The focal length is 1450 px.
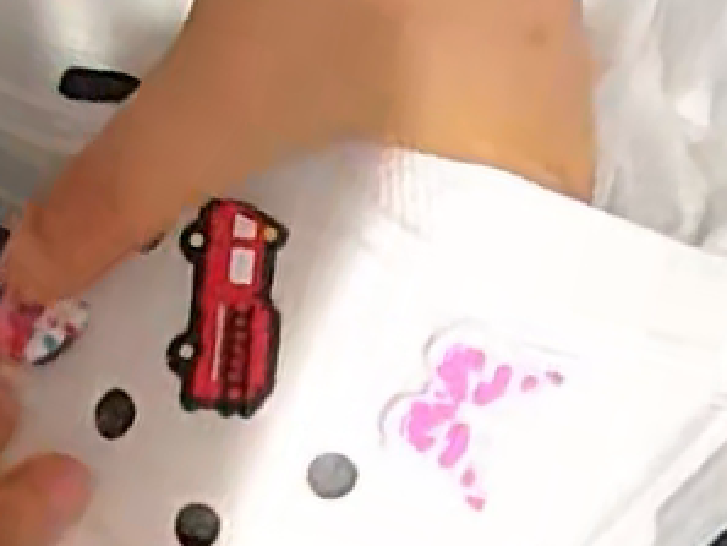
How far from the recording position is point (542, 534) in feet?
0.78

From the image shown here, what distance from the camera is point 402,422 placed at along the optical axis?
22.8 centimetres

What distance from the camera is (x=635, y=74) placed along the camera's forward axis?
0.857 feet

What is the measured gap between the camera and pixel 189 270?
0.775ft

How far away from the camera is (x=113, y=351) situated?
0.775 ft

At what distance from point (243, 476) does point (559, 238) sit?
0.201 feet

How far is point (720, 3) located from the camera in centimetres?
25.4

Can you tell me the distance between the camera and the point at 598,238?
22.8 centimetres

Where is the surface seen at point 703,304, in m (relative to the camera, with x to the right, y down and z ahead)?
(0.055, 0.005, 0.241)

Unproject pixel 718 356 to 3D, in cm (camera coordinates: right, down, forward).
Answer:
(5.8, 1.4, 24.6)

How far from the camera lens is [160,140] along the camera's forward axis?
0.730 feet

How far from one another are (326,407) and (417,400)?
0.047 ft

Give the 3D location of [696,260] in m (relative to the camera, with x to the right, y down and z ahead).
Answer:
(0.053, -0.002, 0.240)

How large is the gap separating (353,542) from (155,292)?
52mm

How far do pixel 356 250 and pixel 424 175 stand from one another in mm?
16

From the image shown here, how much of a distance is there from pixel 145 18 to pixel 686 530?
149 millimetres

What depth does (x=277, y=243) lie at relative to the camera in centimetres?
23.3

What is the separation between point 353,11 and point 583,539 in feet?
0.31
